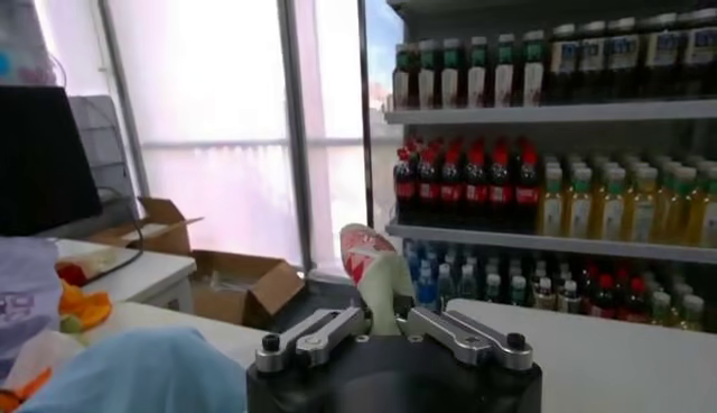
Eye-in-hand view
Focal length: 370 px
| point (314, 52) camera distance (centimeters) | 180.0 |
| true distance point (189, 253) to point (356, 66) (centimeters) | 150.4 |
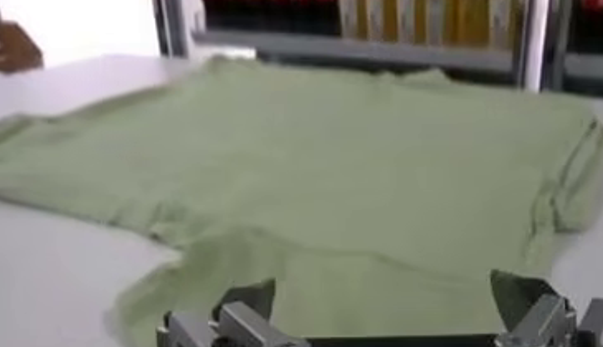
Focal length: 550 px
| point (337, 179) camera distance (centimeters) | 46.8 |
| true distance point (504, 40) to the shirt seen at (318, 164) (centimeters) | 80.6 |
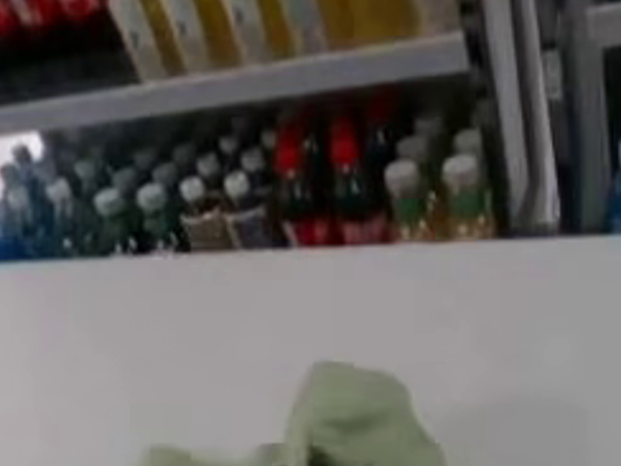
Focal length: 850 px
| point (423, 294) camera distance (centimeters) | 35.9 |
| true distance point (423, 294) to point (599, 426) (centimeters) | 10.7 |
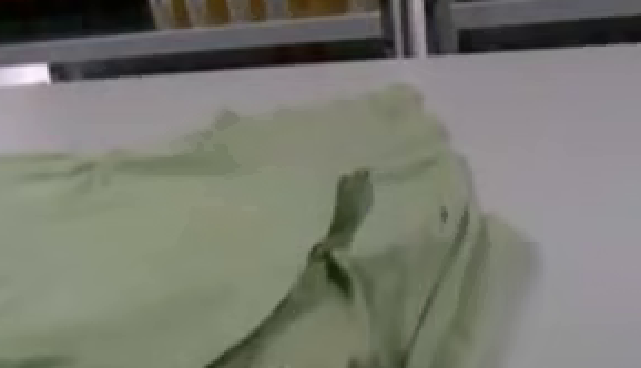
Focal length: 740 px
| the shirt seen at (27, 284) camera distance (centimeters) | 39.2 |
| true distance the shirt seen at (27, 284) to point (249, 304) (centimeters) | 13.6 |
